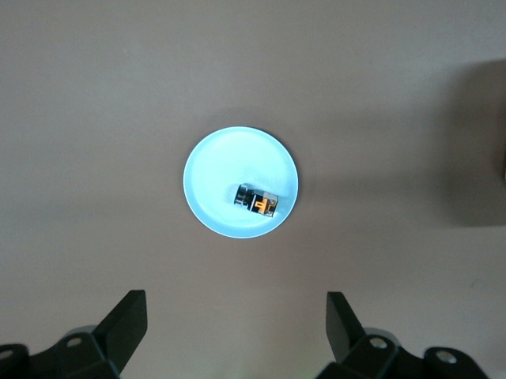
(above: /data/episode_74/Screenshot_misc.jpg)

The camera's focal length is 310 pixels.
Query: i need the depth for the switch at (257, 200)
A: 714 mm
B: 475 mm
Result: B
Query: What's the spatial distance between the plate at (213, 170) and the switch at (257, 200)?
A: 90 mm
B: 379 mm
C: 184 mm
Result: A
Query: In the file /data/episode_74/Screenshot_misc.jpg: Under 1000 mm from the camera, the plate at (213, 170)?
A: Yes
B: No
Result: A
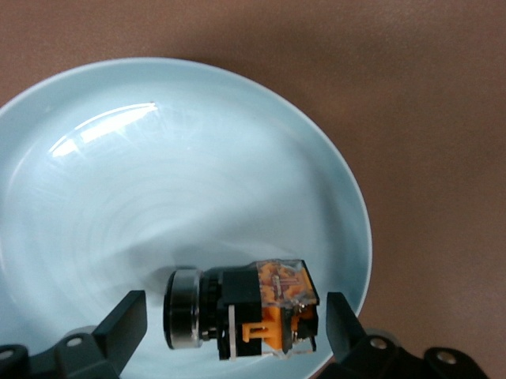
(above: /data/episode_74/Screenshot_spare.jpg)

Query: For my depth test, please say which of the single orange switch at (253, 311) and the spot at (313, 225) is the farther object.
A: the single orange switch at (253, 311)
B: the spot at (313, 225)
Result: B
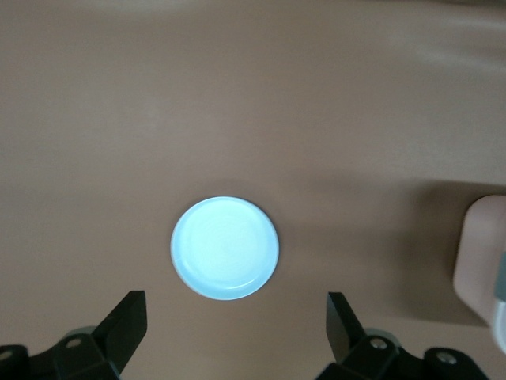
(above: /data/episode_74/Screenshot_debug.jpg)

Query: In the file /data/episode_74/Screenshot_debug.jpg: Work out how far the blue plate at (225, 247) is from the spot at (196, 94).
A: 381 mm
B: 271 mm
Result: B
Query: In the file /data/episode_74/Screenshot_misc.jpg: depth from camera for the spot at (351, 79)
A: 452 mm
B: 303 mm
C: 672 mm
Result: A
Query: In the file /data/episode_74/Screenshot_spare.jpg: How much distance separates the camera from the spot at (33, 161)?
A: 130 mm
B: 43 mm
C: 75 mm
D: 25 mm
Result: A
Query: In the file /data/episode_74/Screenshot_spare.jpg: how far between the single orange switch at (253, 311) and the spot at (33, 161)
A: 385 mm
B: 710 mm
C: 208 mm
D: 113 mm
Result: D
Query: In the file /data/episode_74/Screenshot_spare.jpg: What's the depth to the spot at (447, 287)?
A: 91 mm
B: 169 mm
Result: B
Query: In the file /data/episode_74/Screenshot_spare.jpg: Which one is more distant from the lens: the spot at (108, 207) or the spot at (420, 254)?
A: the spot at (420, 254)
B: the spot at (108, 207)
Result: A
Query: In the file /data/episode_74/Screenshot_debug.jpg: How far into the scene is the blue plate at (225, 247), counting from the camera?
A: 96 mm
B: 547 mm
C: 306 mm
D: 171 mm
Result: B
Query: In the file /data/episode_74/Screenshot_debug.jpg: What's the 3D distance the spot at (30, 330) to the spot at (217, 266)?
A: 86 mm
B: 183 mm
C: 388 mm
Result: C
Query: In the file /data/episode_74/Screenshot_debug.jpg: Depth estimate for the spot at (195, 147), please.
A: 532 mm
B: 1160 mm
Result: A
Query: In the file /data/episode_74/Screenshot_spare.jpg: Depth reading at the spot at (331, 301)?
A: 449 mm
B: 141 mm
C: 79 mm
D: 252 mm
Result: B
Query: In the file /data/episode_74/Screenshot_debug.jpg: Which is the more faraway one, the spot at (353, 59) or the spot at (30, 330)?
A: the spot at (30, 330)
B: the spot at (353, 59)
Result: A
